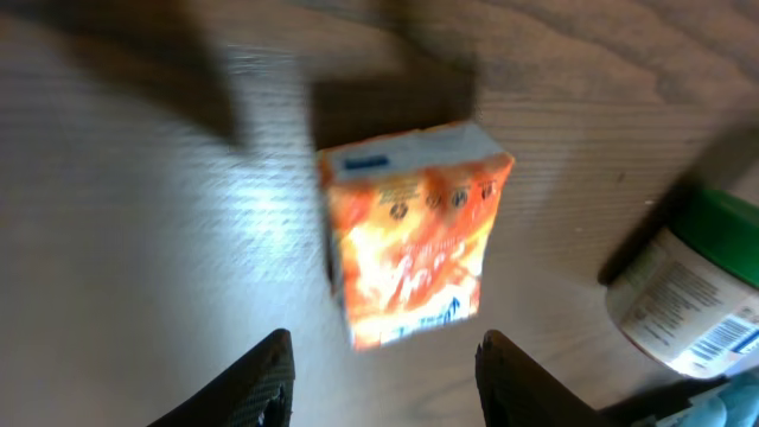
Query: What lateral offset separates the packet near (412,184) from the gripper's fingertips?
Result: Right: 0.8 cm
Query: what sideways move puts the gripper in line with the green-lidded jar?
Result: Right: 14.9 cm
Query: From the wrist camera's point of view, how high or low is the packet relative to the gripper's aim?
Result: Up: 3.6 cm
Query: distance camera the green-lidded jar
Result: Approx. 18.8 cm
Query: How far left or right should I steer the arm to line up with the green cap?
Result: Right: 15.9 cm
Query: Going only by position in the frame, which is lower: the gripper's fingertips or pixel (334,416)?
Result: Pixel (334,416)
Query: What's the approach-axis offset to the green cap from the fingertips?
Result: Approx. 9.0 cm
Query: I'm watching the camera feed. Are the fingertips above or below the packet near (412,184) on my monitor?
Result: Below
